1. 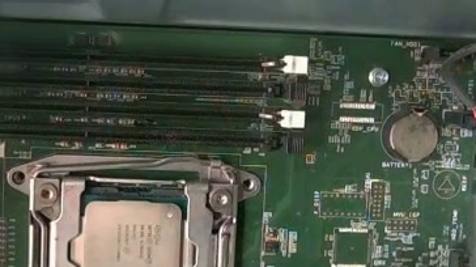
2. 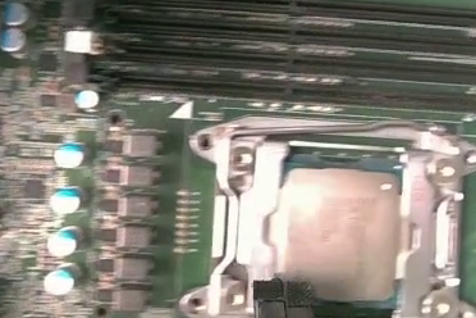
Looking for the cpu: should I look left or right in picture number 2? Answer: right
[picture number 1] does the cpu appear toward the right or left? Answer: left
